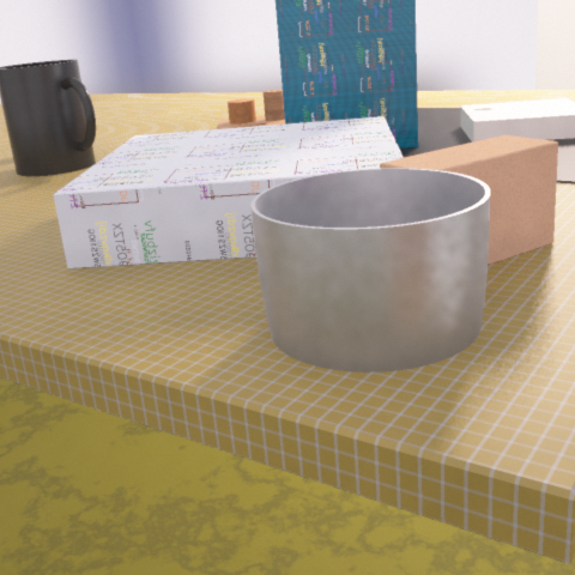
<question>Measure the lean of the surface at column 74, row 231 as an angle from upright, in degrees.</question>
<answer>0</answer>
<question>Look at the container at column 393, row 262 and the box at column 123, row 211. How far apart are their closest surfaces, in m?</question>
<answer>0.058</answer>
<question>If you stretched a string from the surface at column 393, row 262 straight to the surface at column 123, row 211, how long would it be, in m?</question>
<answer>0.224</answer>
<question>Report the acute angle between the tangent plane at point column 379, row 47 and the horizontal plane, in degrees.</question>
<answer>90</answer>
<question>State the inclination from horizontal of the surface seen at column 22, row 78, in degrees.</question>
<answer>90</answer>
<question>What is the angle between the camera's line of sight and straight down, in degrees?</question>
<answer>69</answer>
